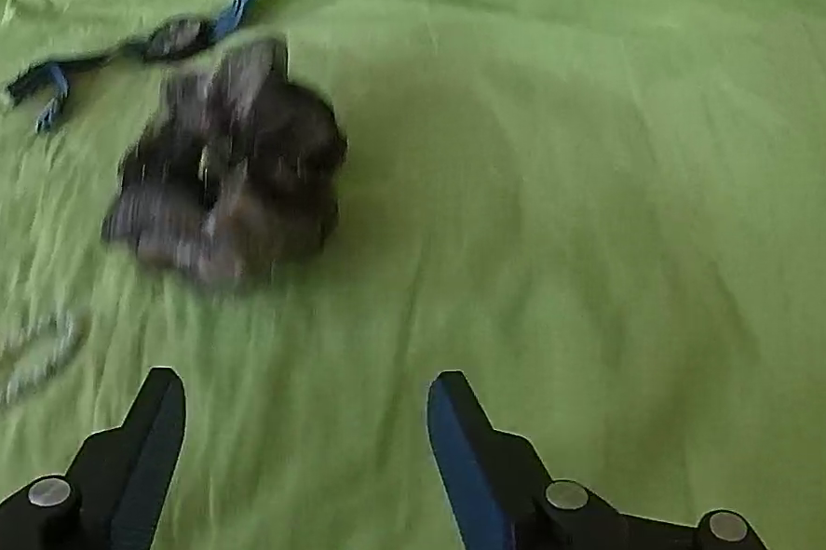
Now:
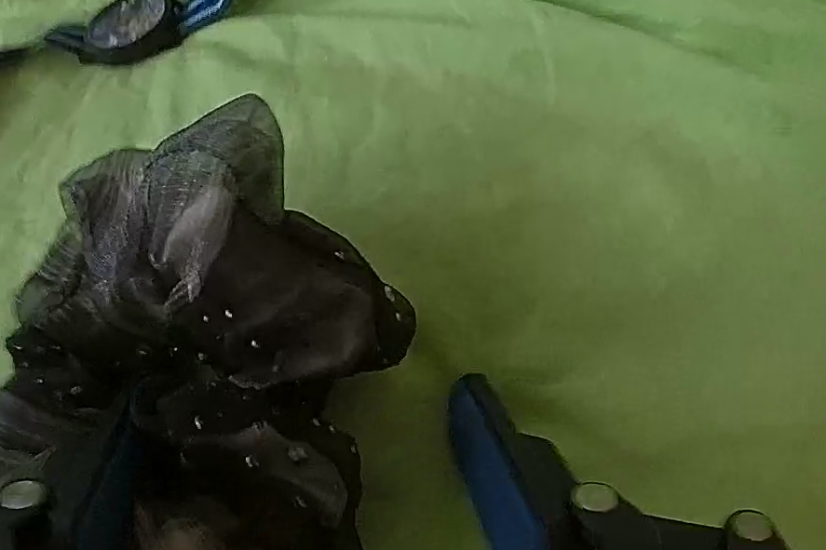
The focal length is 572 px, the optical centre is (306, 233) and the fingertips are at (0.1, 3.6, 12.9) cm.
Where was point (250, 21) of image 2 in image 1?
[256, 31]
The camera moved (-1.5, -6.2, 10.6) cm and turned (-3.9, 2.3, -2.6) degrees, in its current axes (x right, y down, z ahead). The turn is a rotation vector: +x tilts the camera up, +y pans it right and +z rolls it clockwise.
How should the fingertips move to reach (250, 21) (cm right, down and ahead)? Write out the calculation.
Same point in image 1: (256, 31)
Lens distortion: too large to triangulate
Depth ≈ 20.1 cm
Right of the camera ≈ -2.0 cm
Down from the camera ≈ -7.8 cm
Offset = (right, down, depth) - fingertips = (-2.0, -7.8, 20.1) - (0.1, 3.6, 12.9) = (-2.1, -11.4, 7.2) cm
Between the fingers? no
